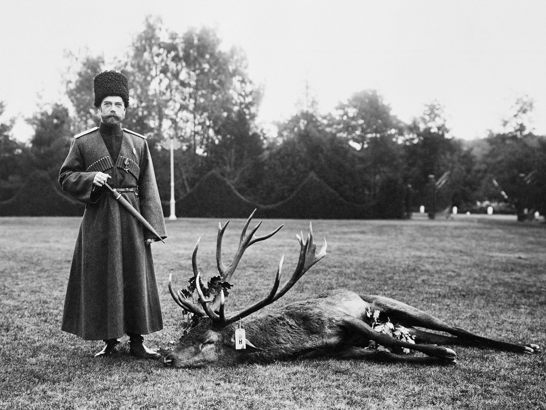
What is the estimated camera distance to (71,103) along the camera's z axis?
3951 cm

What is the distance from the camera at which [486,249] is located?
42.7 ft

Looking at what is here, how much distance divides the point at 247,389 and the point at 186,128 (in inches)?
1415

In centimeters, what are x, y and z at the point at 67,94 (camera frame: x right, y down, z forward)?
(-1613, -868, 3941)

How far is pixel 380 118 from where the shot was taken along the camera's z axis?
42.1 metres

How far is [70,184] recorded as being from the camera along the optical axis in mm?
3744

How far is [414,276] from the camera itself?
826cm

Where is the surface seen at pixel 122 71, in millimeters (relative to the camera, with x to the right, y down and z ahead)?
(-10761, -9527, 35756)

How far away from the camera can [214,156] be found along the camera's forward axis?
38153 mm

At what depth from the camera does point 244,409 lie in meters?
2.82

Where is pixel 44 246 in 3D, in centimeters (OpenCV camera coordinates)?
(-559, 102, 1229)

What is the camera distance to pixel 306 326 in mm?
3747

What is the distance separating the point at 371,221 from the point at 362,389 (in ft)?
75.1

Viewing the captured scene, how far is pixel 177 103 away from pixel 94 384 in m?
35.0

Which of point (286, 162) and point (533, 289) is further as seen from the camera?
point (286, 162)

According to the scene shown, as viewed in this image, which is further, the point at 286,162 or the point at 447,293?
the point at 286,162

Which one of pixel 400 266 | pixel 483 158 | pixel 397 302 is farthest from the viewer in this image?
pixel 483 158

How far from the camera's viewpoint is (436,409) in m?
2.85

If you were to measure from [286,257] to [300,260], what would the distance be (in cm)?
715

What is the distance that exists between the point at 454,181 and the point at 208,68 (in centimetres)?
2232

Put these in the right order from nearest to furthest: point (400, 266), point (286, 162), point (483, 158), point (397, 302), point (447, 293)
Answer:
point (397, 302), point (447, 293), point (400, 266), point (286, 162), point (483, 158)

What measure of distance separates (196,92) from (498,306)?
110 feet

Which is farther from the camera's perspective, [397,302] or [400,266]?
[400,266]
